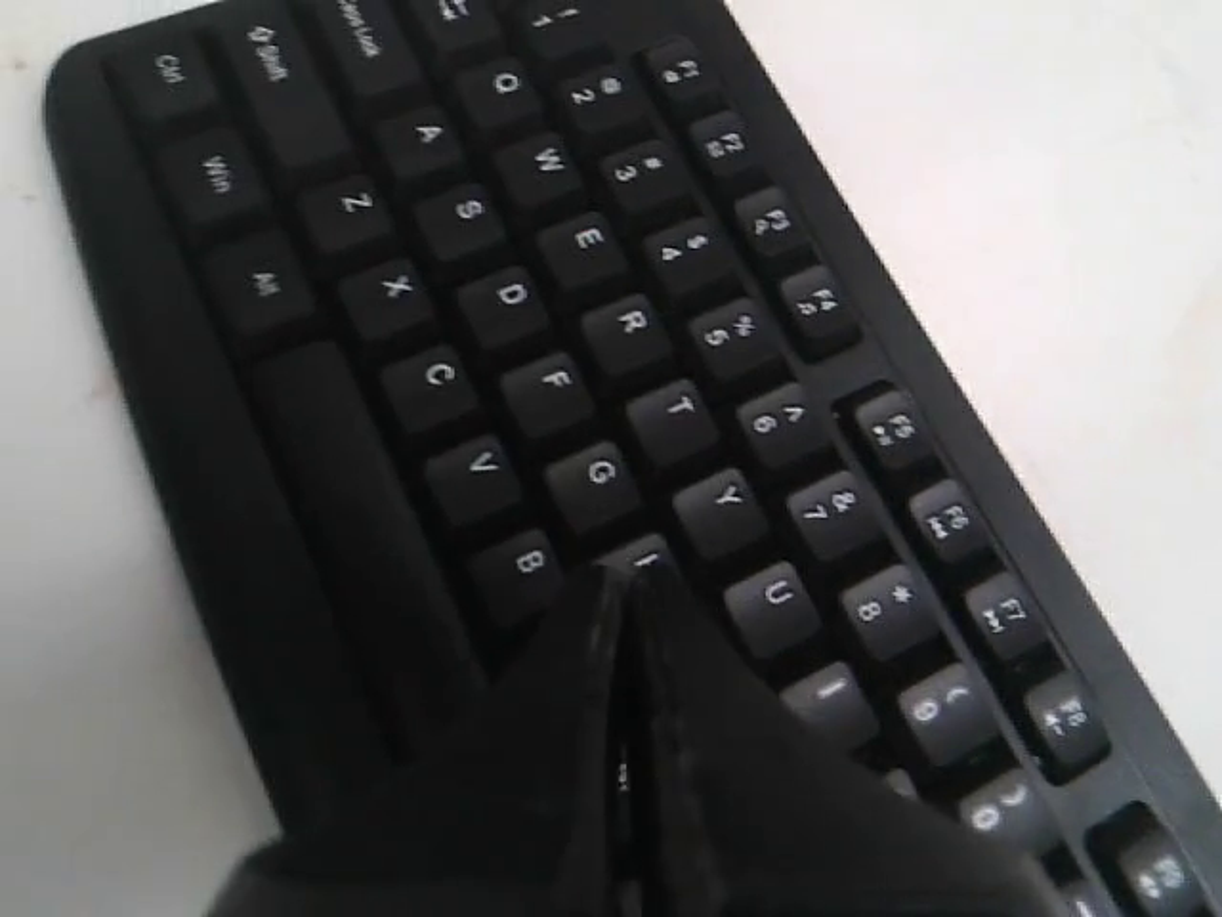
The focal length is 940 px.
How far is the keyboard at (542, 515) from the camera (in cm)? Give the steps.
Real size ≈ 14.7 cm
Edges: (208, 631), (950, 374)
Apparent size = √((950 - 208)² + (631 - 374)²) = 785 px
Distance from the camera = focal length · real size / apparent size = 940 · 14.7 / 785 = 17.6 cm
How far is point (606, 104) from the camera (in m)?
0.20
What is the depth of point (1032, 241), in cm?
22.9
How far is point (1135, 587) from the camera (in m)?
0.20
